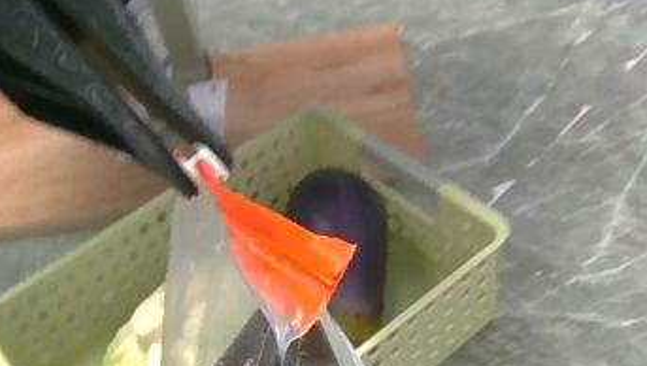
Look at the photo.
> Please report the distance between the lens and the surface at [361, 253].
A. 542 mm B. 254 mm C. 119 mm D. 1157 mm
A.
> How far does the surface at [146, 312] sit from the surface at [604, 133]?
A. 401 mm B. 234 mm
A.
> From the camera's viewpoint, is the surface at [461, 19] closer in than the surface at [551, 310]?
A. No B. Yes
A.
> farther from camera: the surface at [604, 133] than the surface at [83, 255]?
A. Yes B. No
A.
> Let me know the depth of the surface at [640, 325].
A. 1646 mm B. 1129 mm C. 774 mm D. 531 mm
D.
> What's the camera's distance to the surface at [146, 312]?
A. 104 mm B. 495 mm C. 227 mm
B.
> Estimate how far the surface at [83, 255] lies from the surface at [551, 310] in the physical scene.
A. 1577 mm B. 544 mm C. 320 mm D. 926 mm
C.
